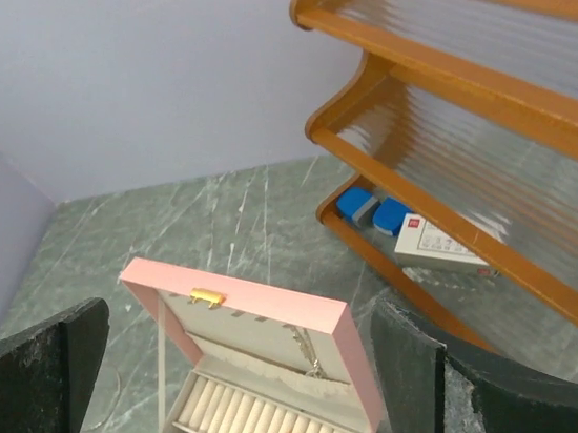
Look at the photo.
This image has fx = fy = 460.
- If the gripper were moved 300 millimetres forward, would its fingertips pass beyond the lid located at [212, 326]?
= yes
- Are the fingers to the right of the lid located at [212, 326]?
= yes
